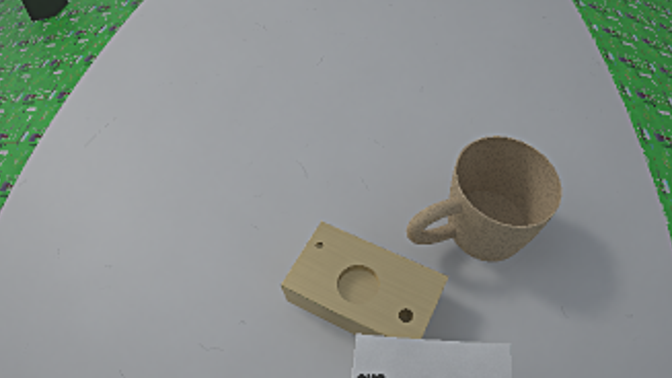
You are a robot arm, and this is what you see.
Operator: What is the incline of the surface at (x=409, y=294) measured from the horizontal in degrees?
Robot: 0
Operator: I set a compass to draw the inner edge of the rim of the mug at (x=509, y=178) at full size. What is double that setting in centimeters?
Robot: 6.9
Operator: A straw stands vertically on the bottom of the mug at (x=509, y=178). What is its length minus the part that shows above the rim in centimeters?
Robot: 5.5
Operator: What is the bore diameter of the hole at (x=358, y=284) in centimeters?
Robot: 2.5
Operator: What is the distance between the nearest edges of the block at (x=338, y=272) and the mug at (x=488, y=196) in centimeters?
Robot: 1.2
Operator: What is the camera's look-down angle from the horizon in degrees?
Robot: 54
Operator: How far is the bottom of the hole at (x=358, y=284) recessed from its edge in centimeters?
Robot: 0.7
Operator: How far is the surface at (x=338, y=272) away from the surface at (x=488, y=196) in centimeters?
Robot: 13.5
